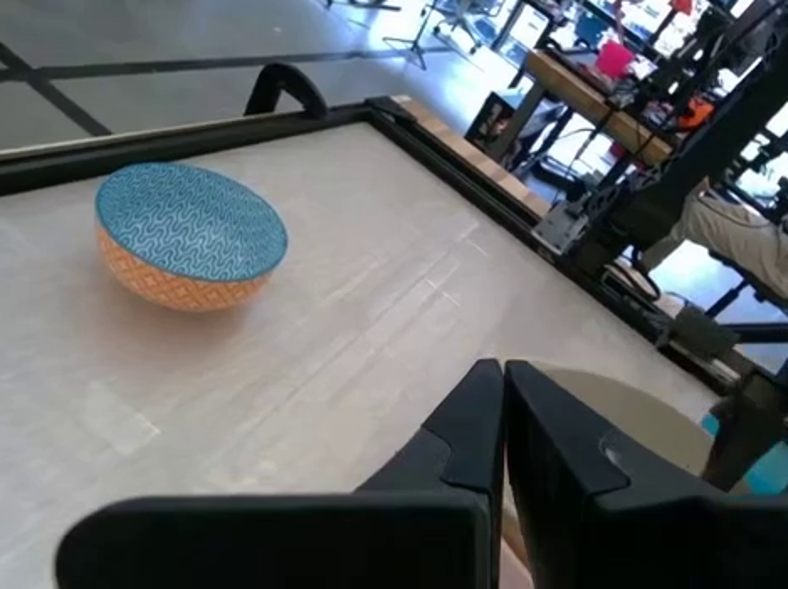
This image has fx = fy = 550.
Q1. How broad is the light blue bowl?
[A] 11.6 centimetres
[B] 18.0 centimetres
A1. A

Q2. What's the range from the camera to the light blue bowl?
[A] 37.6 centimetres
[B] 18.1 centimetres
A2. A

